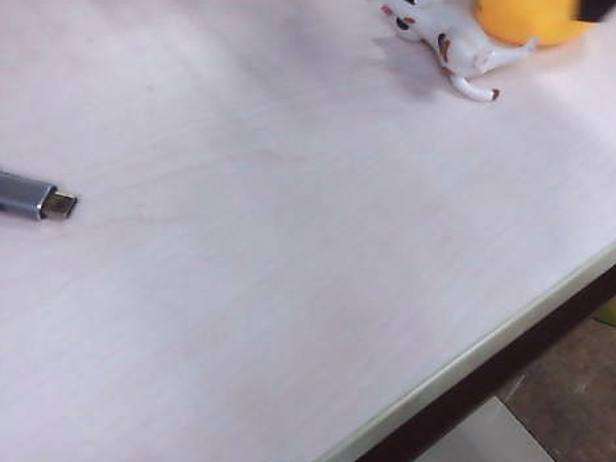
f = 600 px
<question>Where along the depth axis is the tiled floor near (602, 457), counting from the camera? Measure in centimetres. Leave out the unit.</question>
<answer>83.8</answer>
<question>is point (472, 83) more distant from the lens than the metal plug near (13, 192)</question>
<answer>yep</answer>
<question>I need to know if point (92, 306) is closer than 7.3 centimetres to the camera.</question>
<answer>nope</answer>
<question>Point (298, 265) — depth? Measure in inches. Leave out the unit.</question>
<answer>6.8</answer>
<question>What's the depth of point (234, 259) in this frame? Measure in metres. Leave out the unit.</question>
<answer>0.175</answer>
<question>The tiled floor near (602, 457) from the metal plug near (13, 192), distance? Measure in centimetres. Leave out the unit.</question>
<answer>89.9</answer>
